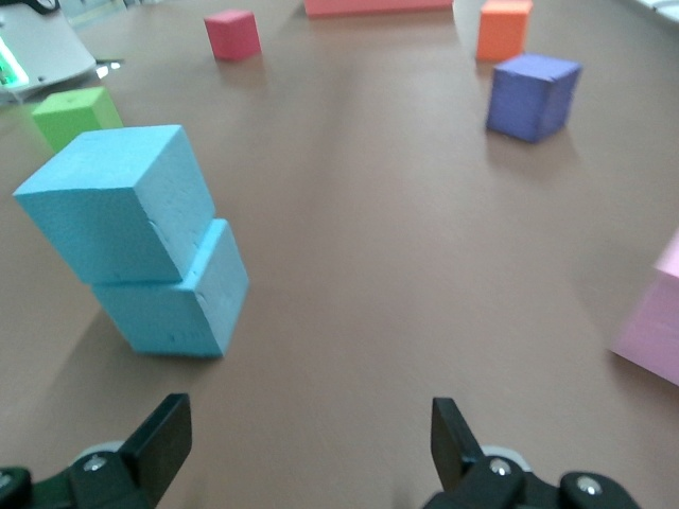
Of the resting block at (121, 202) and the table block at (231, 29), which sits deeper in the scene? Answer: The table block.
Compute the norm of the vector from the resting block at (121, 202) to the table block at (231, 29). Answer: 61.0 cm.
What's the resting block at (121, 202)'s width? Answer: 8.3 cm.
